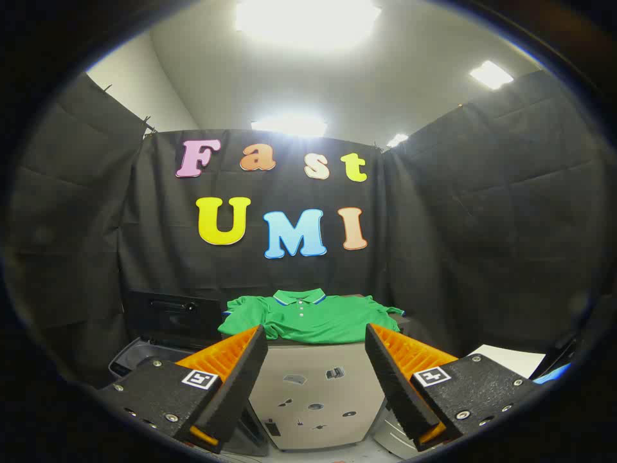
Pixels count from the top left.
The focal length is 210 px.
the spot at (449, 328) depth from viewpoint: 714 mm
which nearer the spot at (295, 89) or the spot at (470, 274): the spot at (470, 274)
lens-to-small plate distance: not in this picture
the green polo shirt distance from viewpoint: 420 mm
